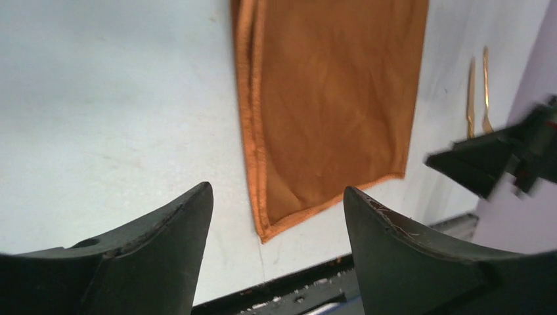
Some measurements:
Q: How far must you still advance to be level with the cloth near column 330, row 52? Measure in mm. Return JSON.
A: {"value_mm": 160}
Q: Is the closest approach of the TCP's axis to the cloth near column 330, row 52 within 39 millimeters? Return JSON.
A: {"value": false}
